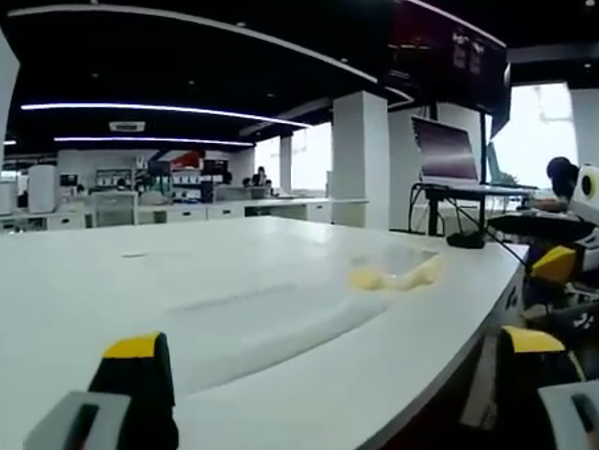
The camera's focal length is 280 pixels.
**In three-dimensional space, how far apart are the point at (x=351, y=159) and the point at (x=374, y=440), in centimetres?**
469.5 centimetres

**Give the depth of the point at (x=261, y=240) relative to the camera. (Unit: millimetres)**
762 millimetres

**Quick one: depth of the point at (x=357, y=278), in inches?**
15.2 inches

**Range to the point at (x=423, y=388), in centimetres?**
15.4 centimetres

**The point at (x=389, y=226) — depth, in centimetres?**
480.7 centimetres

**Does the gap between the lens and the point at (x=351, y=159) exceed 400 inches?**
nope

